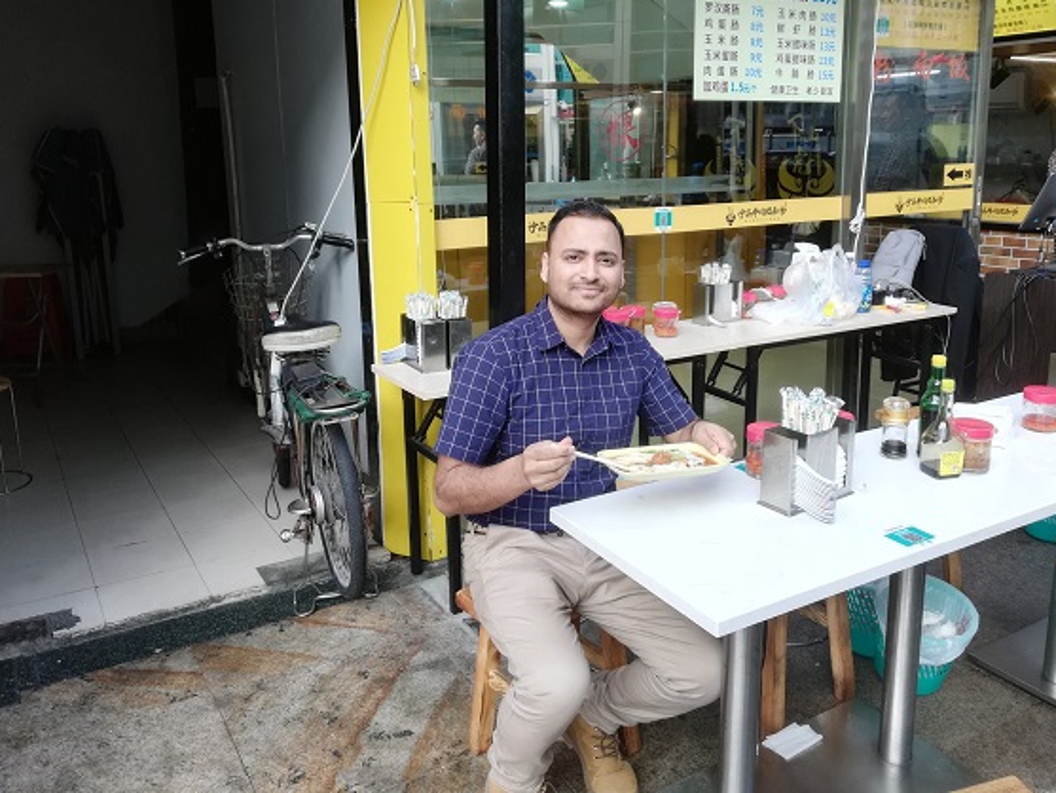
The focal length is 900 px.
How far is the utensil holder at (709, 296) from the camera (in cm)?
373.0
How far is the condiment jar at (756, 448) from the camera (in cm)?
206.2
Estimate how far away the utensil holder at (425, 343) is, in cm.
300.6
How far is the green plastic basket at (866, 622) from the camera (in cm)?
268.4
